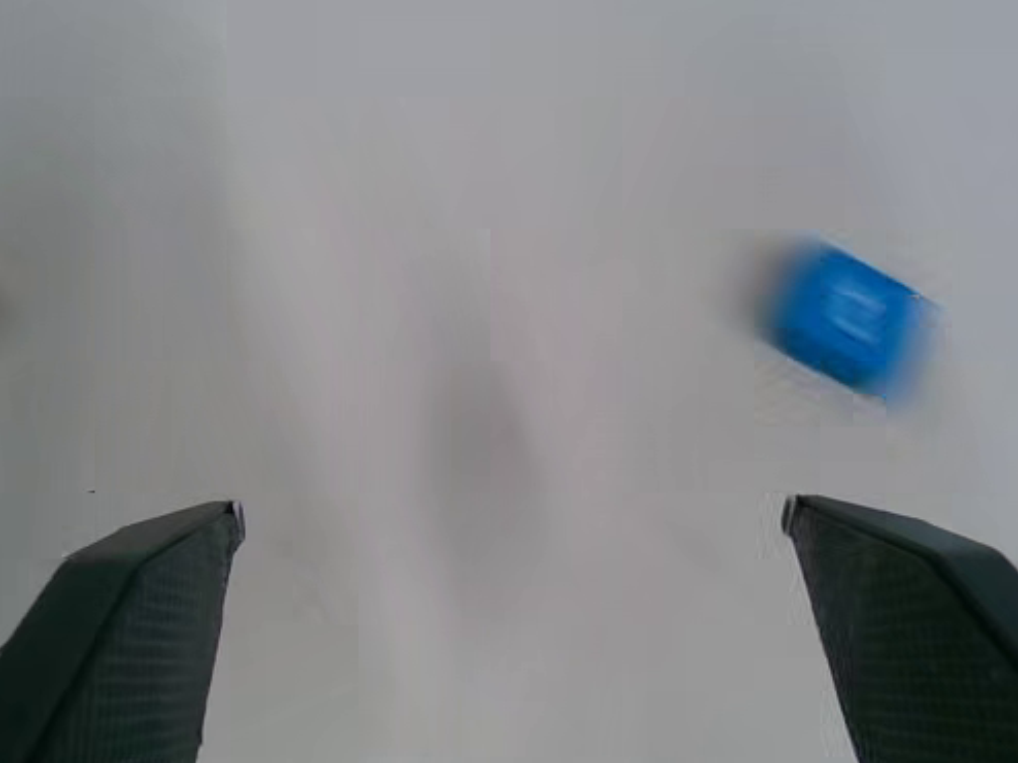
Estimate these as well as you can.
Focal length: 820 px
> Tell me if the blue block seen at (x=845, y=318) would slide into a 3.6 inches opening without touching the sides.
(A) No (B) Yes
(B) Yes
